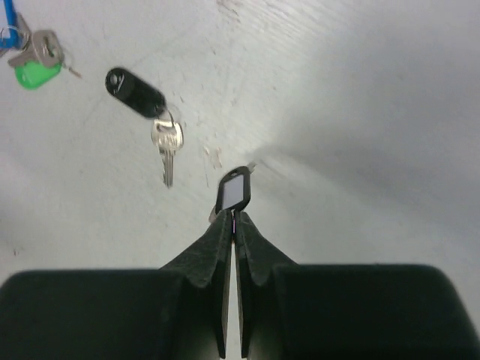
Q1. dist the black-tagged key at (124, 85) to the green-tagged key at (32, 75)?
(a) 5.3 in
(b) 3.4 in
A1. b

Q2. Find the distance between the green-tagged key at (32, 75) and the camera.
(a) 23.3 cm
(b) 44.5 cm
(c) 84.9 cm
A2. a

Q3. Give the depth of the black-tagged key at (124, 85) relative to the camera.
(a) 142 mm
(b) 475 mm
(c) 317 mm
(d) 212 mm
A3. d

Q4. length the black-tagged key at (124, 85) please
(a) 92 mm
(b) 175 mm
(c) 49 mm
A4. c

